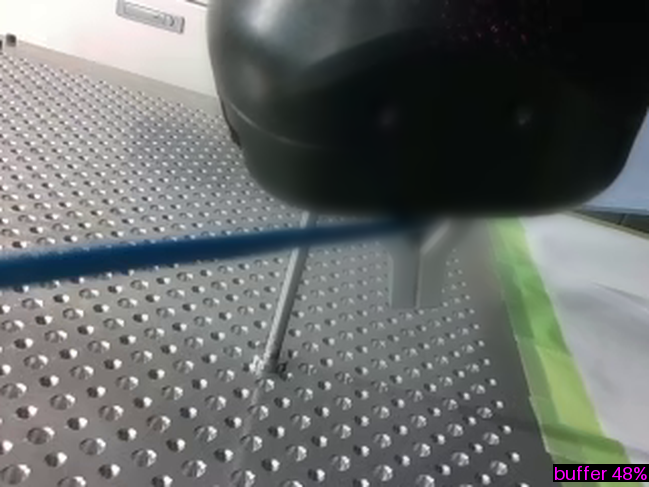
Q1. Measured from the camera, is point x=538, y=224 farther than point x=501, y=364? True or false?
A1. true

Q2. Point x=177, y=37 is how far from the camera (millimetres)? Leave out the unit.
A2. 1142

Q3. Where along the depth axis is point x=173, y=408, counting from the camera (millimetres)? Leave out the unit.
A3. 277

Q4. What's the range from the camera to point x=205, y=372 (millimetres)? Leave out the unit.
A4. 304

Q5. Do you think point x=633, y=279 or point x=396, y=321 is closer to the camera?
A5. point x=396, y=321

